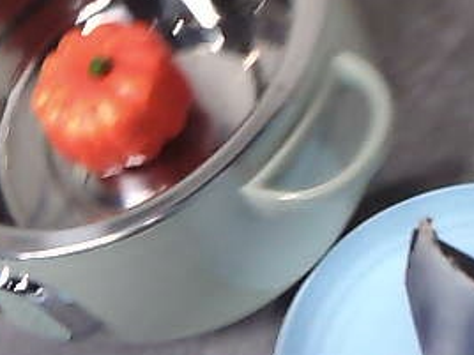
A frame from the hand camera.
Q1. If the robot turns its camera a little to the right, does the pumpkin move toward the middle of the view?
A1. no

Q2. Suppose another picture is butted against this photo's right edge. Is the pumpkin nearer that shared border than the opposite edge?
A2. no

